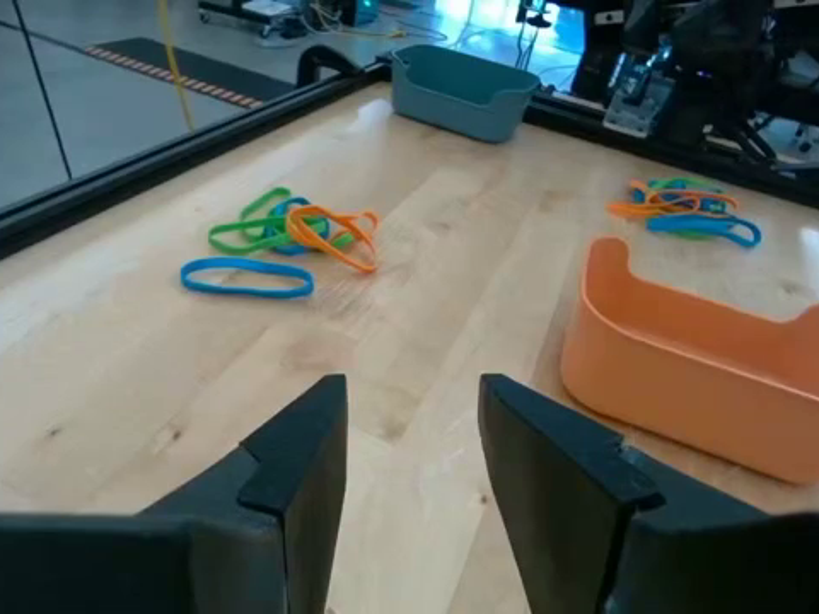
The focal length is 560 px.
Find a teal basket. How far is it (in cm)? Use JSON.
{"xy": [435, 101], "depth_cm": 58.4}
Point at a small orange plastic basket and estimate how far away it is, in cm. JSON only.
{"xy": [731, 381], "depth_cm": 24.2}
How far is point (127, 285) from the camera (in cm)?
31.9
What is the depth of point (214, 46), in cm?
368.5
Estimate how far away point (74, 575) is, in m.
0.035
